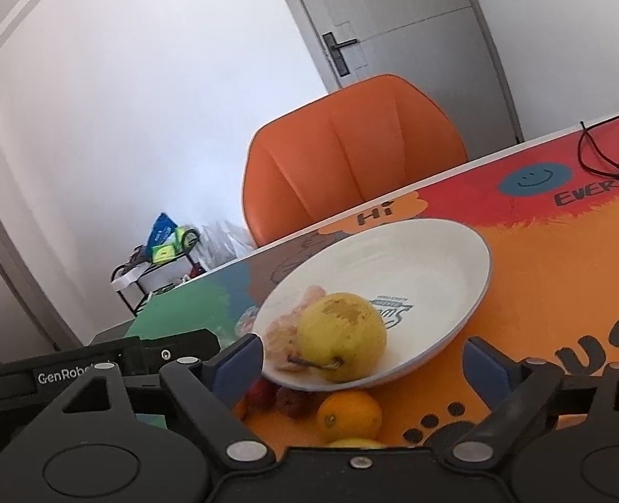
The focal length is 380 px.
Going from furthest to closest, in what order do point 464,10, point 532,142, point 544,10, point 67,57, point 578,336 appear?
point 67,57
point 464,10
point 544,10
point 532,142
point 578,336

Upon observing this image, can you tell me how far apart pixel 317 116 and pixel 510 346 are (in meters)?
0.718

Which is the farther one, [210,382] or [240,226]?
[240,226]

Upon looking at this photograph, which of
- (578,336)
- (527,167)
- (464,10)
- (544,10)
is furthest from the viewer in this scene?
(464,10)

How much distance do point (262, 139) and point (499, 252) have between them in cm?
63.9

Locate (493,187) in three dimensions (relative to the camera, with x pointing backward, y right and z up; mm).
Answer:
(-435, 226, 81)

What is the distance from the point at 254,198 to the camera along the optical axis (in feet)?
2.657

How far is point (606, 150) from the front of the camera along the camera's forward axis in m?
0.371

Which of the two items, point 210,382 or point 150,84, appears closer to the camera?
point 210,382

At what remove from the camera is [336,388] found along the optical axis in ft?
0.724

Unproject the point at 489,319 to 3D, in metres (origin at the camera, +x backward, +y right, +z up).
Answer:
(-0.259, 0.132, -0.051)

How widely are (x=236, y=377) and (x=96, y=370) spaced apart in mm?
48

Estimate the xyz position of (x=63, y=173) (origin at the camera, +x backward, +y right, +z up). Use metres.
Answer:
(-2.099, -1.621, 0.493)

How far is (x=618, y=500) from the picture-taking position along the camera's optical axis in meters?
0.033

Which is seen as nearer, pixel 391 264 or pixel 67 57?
pixel 391 264

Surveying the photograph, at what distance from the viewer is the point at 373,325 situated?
0.789 feet

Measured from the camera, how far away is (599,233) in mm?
266

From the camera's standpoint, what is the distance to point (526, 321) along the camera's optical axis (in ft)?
0.778

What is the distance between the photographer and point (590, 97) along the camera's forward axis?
945mm

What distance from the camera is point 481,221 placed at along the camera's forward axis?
0.379 metres

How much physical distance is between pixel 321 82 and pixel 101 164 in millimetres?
1384

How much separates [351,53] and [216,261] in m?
1.266

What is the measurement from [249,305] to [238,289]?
0.215 ft
